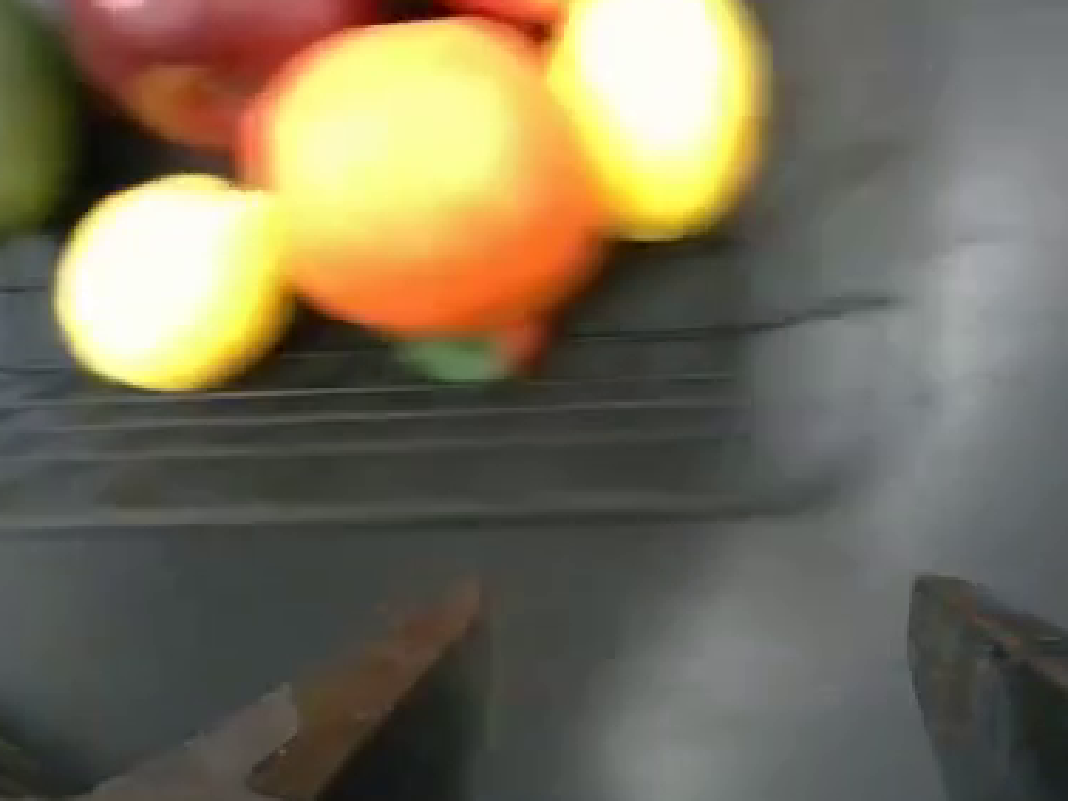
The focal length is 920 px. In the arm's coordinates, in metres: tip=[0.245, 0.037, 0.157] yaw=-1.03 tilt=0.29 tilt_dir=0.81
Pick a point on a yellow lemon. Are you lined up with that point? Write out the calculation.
Yellow lemon: pixel (655, 66)
Where the gripper would land: (704, 479)
Error right in the picture ≈ -0.011 m
Error up in the picture ≈ 0.104 m
Picture right, in the arm's axes = (cos(yaw), sin(yaw)) = (cos(-1.03), sin(-1.03)) = (0.515, -0.857)
Picture up, in the arm's axes = (-sin(yaw), cos(yaw)) = (0.857, 0.515)
Move = error right · picture right + error up · picture up = -0.011 · (0.515, -0.857) + 0.104 · (0.857, 0.515) = (0.083, 0.063) m
Target = tip + move = (0.245, 0.037) + (0.083, 0.063) = (0.328, 0.100) m
Length of the move = √(0.083² + 0.063²) = 0.104 m
Lined up (within 0.02 m)? 0.104 ≥ 0.02, so no
